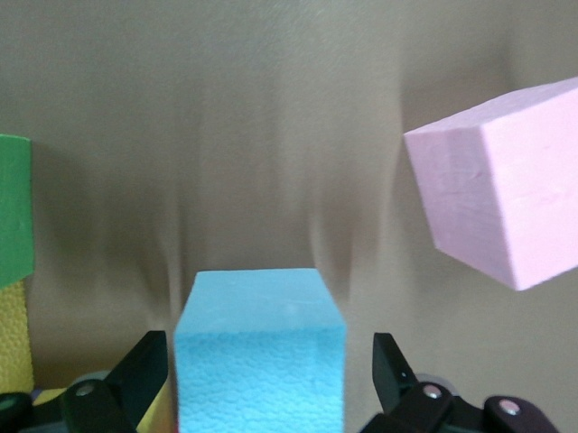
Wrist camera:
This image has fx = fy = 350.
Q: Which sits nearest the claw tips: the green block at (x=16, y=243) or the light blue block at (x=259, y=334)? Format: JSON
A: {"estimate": "light blue block"}
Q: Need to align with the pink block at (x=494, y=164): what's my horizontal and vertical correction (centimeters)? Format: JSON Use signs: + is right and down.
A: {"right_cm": 7.8, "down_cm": -8.5}
